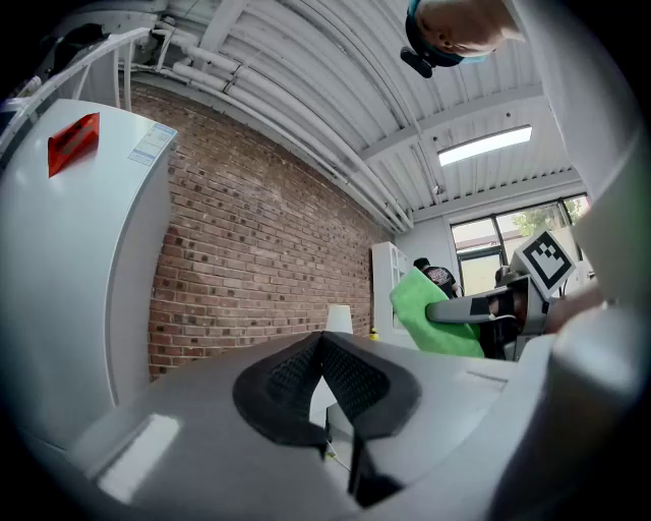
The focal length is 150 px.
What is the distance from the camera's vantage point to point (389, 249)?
2.057 meters

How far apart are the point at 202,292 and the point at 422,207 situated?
157.65 inches

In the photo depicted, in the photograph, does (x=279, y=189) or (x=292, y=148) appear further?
(x=292, y=148)

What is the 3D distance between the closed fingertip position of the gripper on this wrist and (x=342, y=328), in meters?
0.780

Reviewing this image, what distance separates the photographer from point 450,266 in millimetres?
2609

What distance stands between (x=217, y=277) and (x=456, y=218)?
414.2 centimetres

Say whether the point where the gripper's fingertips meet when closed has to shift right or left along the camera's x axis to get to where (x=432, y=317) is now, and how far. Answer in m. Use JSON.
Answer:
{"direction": "right", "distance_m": 0.132}

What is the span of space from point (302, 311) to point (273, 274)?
400 mm

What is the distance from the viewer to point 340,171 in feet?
5.701

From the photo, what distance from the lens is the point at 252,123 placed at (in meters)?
1.075

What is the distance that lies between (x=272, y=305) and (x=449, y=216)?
12.483 feet

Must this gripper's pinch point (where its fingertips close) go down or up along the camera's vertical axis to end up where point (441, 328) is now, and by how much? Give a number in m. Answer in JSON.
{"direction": "down", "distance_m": 0.036}

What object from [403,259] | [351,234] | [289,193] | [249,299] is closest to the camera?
[249,299]

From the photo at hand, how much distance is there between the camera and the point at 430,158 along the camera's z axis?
1.611 m

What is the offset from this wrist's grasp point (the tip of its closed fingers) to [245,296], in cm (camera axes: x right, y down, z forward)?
(-50.7, 18.9, 79.2)

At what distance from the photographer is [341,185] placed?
6.485ft

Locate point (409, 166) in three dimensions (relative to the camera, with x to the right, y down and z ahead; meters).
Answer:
(1.343, -1.457, 2.028)

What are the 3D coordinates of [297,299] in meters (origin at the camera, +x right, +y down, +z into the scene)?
(-0.214, 0.330, 1.200)

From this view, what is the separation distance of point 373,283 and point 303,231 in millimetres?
1275

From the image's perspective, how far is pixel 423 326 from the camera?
0.177m

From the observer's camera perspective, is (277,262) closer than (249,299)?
No

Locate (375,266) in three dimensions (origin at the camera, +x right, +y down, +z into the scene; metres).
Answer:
(0.734, 0.106, 2.115)

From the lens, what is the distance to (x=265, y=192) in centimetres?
113.2

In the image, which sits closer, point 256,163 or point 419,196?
point 256,163

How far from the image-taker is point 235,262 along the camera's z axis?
89.1 centimetres

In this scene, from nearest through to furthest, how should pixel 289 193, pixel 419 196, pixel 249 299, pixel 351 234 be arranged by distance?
pixel 249 299 → pixel 289 193 → pixel 351 234 → pixel 419 196

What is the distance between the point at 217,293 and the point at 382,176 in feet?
8.584
